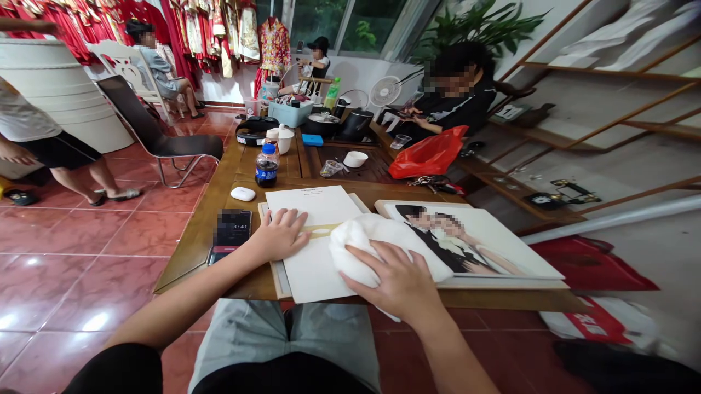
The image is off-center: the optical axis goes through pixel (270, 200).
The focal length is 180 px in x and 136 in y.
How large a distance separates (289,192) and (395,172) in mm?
494

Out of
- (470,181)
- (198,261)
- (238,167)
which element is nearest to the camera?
(198,261)

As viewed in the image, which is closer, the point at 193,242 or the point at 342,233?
the point at 342,233

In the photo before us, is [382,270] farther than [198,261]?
No

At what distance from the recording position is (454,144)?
0.55 meters

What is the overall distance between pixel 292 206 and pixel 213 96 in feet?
12.54

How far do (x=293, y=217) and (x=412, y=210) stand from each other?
11.99 inches

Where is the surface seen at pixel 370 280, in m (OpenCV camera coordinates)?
(0.141, 0.149, 0.246)

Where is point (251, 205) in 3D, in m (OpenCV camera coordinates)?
(-0.050, 0.016, 0.459)

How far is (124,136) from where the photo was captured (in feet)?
5.74

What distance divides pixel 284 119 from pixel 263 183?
60.1 cm

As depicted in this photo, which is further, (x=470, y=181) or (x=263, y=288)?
(x=470, y=181)

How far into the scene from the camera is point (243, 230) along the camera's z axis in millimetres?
387

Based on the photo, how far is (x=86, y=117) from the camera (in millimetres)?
1408

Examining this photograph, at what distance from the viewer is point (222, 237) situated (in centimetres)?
37.4

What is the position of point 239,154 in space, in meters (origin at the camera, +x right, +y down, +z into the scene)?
(-0.114, -0.231, 0.654)

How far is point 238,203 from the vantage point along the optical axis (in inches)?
18.33

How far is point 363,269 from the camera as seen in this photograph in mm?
255

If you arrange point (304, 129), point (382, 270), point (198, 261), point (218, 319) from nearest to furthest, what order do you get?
1. point (382, 270)
2. point (198, 261)
3. point (218, 319)
4. point (304, 129)

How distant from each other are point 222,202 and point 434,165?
74.2cm

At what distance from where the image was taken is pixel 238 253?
27.8 cm

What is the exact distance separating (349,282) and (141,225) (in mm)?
1431

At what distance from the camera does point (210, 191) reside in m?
0.49
